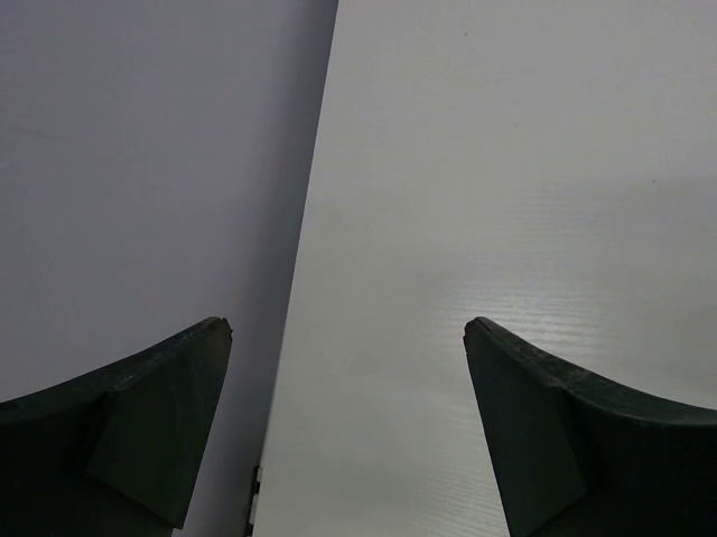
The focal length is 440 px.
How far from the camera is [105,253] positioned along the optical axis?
0.241 m

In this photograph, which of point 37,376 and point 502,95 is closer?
point 37,376

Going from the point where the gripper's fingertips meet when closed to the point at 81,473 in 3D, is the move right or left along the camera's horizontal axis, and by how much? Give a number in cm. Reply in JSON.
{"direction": "left", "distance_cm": 4.0}

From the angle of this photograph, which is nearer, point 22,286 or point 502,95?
point 22,286

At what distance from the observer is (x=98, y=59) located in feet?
0.757

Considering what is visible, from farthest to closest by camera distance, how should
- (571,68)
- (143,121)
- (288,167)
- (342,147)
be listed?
(288,167)
(342,147)
(571,68)
(143,121)

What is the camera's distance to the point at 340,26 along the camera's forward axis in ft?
1.251

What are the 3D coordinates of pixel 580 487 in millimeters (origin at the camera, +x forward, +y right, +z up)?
(74, 38, -37)

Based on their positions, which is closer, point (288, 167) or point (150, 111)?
point (150, 111)

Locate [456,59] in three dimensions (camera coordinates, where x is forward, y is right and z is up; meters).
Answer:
(0.325, 0.071, 0.161)

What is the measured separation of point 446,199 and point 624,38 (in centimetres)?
15.1

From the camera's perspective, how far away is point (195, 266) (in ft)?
0.982

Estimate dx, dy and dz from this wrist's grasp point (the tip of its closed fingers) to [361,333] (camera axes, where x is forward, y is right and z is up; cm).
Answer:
(15.5, 0.6, -2.5)

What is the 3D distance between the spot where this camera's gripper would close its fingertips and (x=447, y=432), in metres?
0.153

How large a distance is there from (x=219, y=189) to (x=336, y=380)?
161 mm

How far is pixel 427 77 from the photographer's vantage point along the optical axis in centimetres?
33.2

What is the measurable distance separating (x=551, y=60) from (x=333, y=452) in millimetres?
303

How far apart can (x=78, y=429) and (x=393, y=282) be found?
0.244 metres

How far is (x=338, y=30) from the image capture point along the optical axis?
0.381m

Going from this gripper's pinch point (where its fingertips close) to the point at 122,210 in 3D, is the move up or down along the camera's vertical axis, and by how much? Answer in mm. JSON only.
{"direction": "up", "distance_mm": 53}

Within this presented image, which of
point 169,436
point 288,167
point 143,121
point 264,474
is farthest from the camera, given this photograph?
point 288,167

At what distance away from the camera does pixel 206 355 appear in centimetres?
12.8

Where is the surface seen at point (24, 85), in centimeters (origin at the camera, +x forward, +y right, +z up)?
(20.1, -15.6, 8.8)

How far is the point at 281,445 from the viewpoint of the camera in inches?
12.22

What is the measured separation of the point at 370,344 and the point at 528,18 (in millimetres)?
257

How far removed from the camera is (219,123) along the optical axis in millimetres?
313

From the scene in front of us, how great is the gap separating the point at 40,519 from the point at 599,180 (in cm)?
29.2
